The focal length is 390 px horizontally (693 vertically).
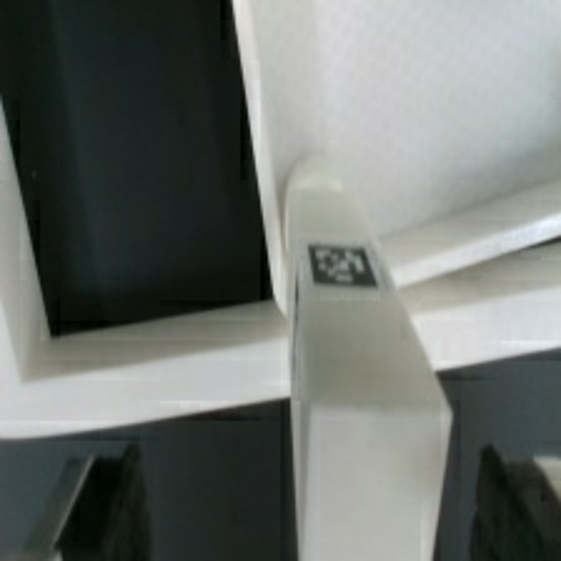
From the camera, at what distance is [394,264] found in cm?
21.0

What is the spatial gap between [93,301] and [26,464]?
90mm

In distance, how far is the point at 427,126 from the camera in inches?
8.39

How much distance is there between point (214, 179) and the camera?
22.1 centimetres

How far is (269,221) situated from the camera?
19.9cm

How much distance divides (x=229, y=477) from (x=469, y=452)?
16.0cm

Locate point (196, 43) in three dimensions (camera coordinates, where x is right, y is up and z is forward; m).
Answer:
(-0.045, 0.068, 0.205)

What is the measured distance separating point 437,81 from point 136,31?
0.513ft

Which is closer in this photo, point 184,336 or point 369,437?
point 369,437

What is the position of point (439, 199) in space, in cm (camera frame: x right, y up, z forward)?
(8.7, 2.4, 22.2)

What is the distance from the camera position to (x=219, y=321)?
230mm

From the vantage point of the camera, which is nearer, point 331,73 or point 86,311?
point 331,73

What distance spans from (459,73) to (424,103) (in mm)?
19

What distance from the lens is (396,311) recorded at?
113mm

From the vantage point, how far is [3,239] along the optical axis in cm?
20.8

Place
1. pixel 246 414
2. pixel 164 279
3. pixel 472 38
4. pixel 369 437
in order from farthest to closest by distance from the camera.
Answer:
pixel 246 414
pixel 164 279
pixel 472 38
pixel 369 437

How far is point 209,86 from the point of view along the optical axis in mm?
210

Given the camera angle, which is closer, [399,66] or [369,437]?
[369,437]

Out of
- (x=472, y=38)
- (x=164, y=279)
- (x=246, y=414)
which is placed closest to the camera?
(x=472, y=38)

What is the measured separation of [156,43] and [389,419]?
17.2 centimetres

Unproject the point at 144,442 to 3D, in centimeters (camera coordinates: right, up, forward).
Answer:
(-9.3, -6.2, 26.1)

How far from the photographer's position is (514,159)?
0.217 metres

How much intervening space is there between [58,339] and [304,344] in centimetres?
19.9
